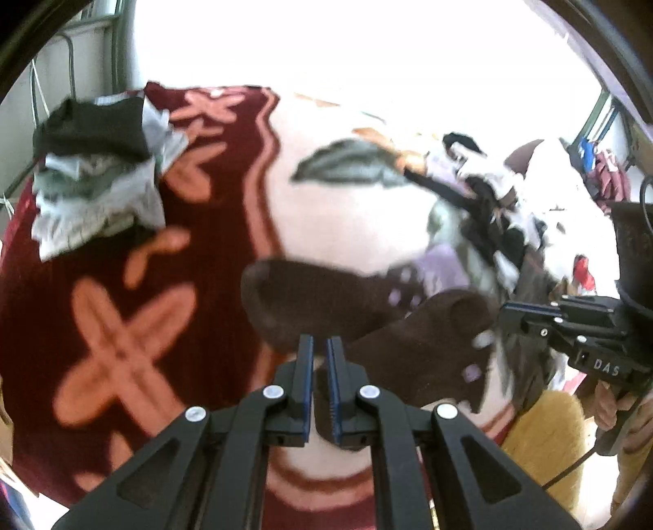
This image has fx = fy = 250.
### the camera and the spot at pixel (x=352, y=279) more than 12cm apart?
Yep.

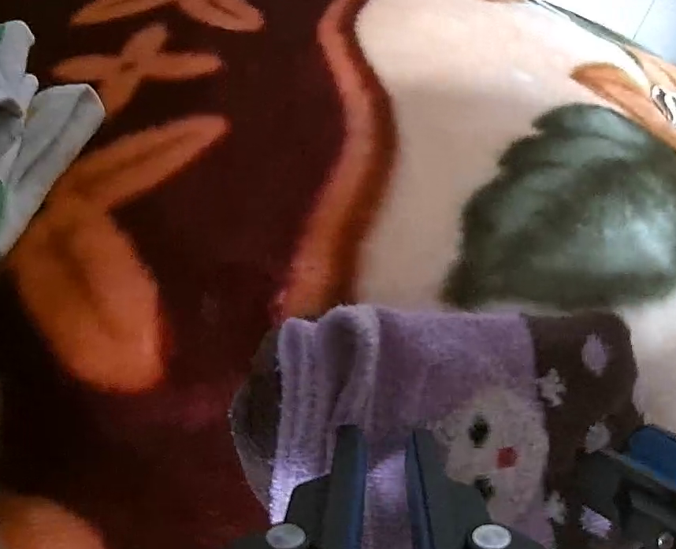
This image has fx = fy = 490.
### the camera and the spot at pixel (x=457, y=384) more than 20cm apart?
Nope.

